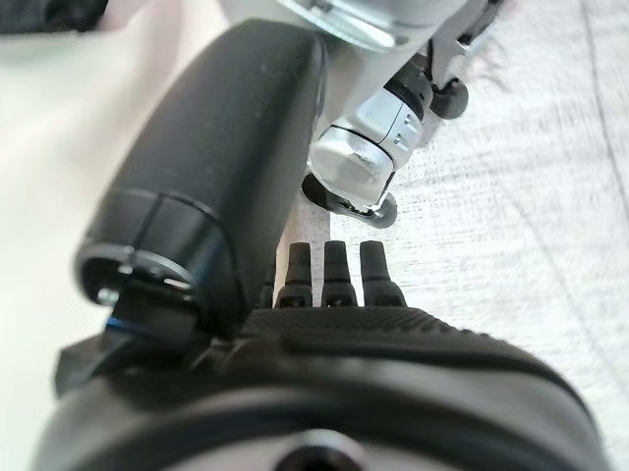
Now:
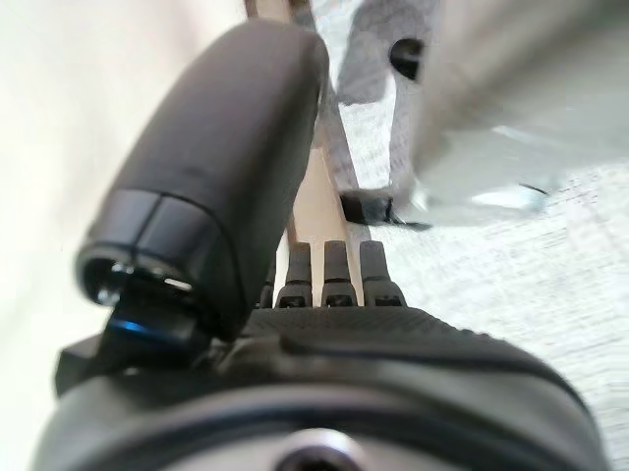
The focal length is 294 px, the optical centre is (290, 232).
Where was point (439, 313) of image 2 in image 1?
hidden
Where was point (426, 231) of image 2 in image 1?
[384, 226]
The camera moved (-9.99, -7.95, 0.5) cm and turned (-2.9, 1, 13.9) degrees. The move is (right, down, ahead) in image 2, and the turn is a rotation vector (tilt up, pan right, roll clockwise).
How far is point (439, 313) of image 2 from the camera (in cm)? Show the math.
Same point in image 1: hidden, so can't triangulate
Estimated depth ~ 56.3 cm
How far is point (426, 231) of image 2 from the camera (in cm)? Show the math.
Same point in image 1: (384, 226)
Lens distortion: small
With the camera's turn undone = (384, 226) rotated by (2.9, -1, -13.9) degrees = (373, 190)
Parallax in x = 373 - 426 = -53 px
Pixels from centre = 373 - 290 = 83 px
Depth = (focal length * move right - pixels from centre * move ahead) / parallax = (294 * (-9.99) - 83 * 0.5) / (-53) = (-2937.06 - 41.5) / (-53) = -2978.56 / (-53) = 56.2 cm
